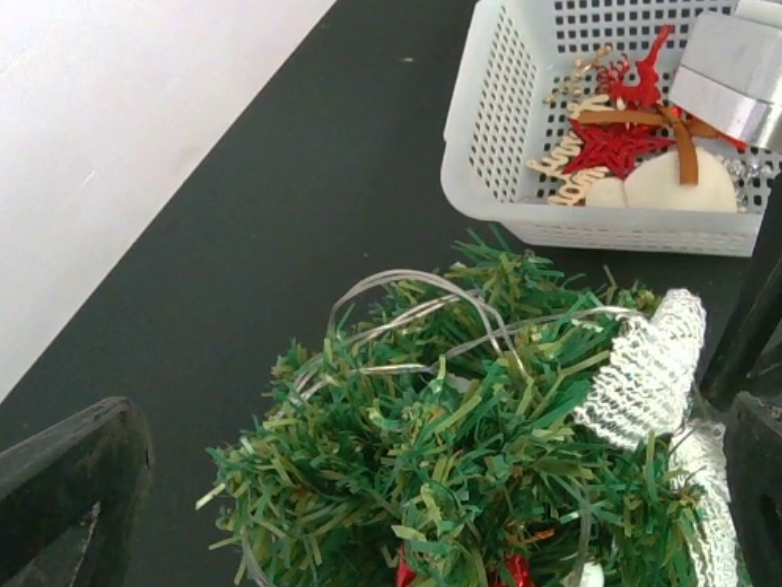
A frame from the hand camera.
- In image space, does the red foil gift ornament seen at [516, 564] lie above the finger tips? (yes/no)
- No.
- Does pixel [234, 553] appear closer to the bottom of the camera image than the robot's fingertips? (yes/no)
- Yes.
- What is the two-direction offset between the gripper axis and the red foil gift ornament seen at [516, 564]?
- Right by 0.8 in and down by 3.0 in.
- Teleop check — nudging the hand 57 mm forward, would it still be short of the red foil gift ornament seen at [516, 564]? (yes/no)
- No.
